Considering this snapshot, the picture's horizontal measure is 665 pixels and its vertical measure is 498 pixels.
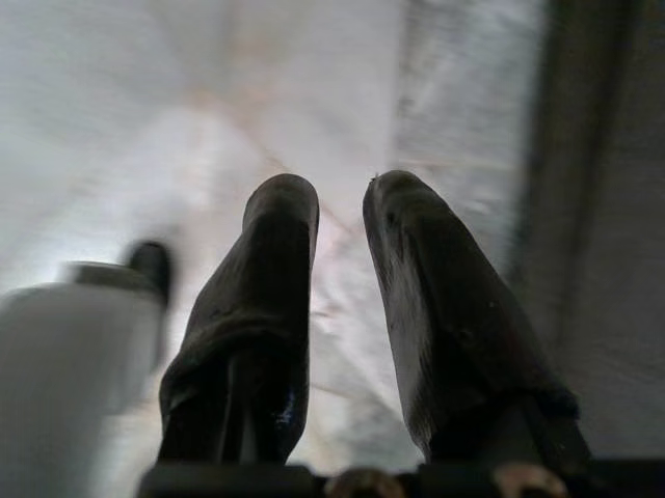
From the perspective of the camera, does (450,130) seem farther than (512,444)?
Yes

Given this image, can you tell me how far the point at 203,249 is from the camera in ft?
2.036

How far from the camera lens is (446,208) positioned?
0.254 ft

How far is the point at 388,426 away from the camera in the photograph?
747 mm

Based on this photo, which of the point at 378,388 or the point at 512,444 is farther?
the point at 378,388

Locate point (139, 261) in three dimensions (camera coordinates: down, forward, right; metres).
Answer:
(0.026, 0.599, -0.275)

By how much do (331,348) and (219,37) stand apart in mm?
512

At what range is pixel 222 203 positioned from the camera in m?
0.620

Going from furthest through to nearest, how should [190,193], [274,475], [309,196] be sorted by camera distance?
[190,193] → [309,196] → [274,475]

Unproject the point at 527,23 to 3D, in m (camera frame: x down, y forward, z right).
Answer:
(-0.401, 0.765, 0.352)

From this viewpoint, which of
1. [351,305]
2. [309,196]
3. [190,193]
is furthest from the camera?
[351,305]

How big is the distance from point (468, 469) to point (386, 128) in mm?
650

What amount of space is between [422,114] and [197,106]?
34.8 cm

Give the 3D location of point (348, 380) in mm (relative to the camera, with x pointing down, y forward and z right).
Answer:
(236, 729, 27)

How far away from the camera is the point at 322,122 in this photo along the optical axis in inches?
25.17

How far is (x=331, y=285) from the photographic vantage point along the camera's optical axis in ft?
2.279

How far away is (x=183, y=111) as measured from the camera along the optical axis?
0.592 metres

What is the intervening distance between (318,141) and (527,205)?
444mm

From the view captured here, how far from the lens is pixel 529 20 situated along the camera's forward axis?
0.766 metres

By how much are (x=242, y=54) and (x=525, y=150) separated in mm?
535

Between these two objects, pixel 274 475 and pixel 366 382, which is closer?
pixel 274 475

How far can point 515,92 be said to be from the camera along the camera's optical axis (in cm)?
77.0

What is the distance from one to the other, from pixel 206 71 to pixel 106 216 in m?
0.246
